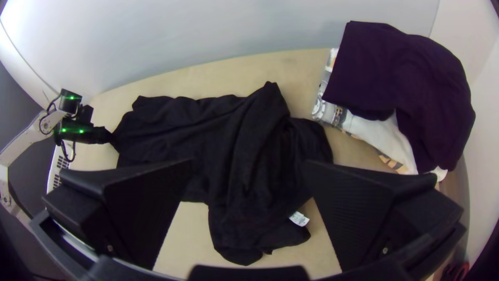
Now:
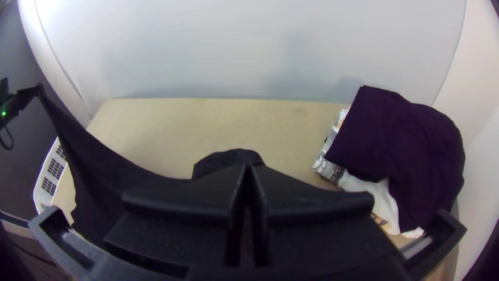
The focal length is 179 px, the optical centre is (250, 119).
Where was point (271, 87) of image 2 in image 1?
[254, 43]
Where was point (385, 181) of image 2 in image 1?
[393, 118]
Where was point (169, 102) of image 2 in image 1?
[153, 81]
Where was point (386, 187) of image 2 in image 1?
[395, 124]
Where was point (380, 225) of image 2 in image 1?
[395, 169]
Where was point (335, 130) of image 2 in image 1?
[328, 70]
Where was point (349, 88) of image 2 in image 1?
[334, 33]
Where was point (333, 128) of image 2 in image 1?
[326, 68]
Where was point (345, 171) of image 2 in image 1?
[348, 112]
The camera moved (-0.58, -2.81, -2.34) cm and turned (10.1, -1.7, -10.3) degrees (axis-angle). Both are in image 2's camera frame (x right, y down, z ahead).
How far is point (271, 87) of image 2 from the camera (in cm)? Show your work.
Same point in image 1: (254, 43)
Lens distortion: too large to triangulate
Estimated depth ≈ 53.1 cm
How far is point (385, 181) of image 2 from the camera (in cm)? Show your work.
Same point in image 1: (393, 118)
Lens distortion: too large to triangulate
Estimated depth ≈ 22.7 cm
